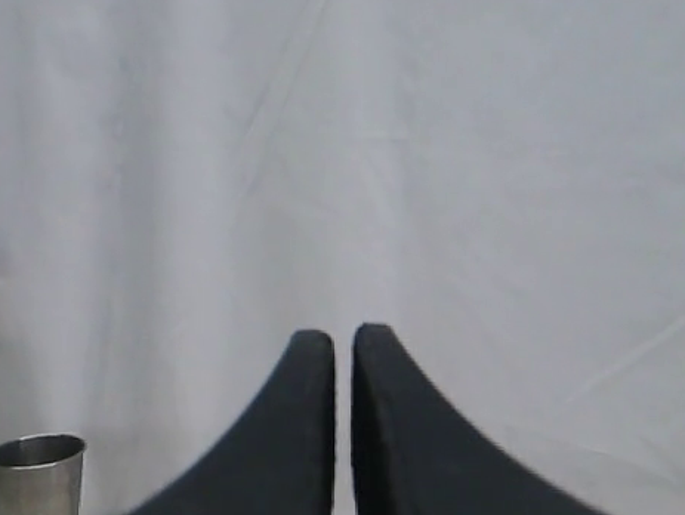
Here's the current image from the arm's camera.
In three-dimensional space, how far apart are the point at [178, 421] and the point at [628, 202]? Best guess: 53.2 centimeters.
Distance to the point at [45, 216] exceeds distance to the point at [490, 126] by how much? Depth difference is 15.7 centimeters.
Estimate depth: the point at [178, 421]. The camera is 84.2 centimeters from the point at [178, 421].
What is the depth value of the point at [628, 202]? About 67.6 centimeters.
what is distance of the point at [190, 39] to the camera Around 80.0 centimeters.
